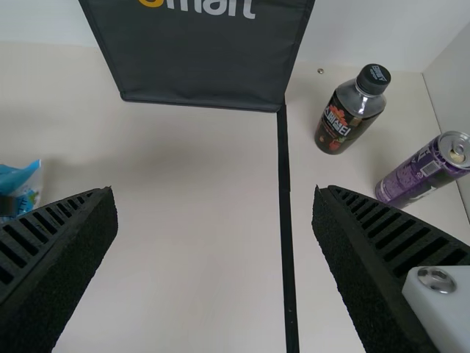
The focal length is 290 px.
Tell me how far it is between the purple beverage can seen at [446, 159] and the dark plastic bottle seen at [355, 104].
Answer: I'd say 13.1 centimeters.
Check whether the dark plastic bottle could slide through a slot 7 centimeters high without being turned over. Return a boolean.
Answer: False
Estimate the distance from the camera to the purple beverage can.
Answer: Depth: 34.7 centimeters.
